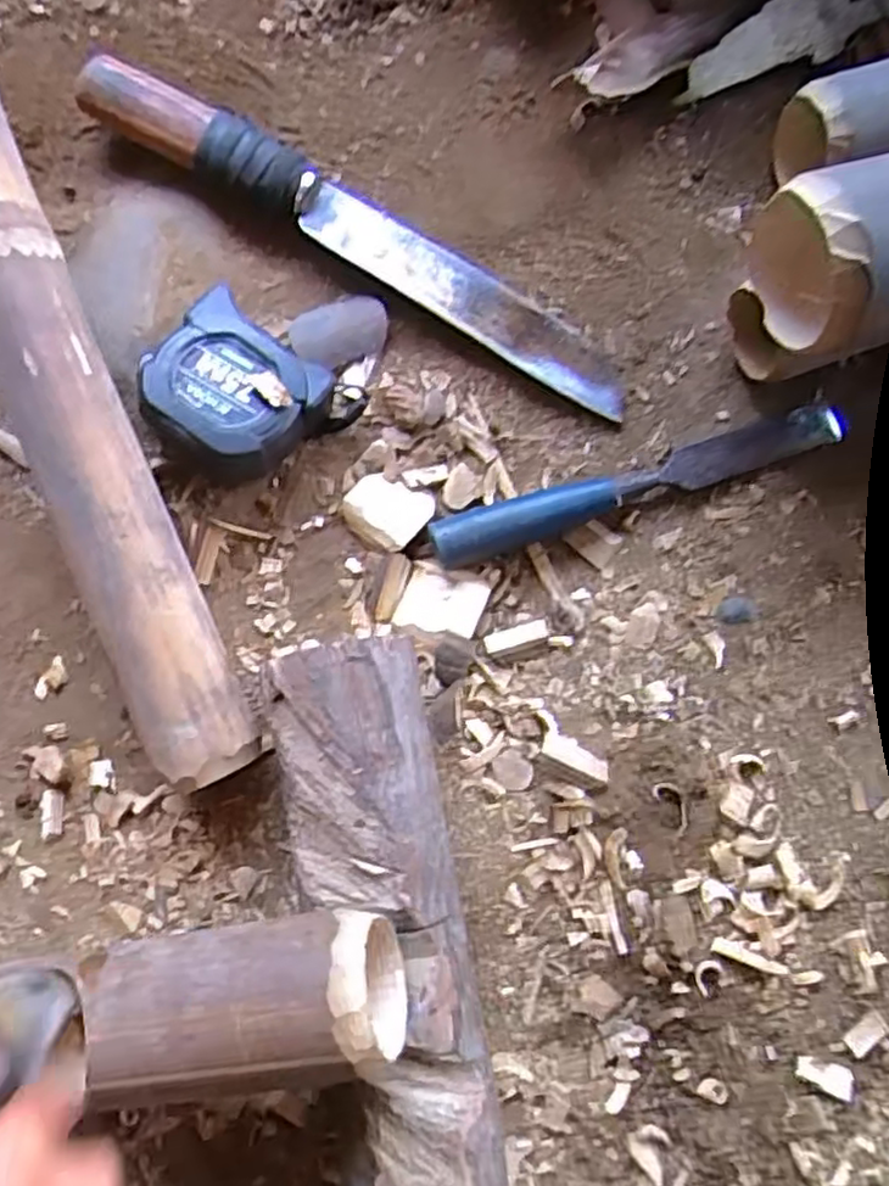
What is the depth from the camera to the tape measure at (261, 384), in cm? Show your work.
Edge pixels: (137, 384), (366, 384)
True size parallel to the image plane: about 12.1 cm
Size in the image = 366 - 137 = 229 px
Focal length: about 810 px
Depth = focal length * true size / size in the image = 810 * 12.1 / 229 = 42.8 cm
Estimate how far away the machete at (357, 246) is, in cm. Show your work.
Edge pixels: (80, 68), (623, 393)
True size parallel to the image plane: about 35.2 cm
Size in the image = sqrt((623 - 80)^2 + (393 - 68)^2) = 633 px
Depth = focal length * true size / size in the image = 810 * 35.2 / 633 = 45.0 cm
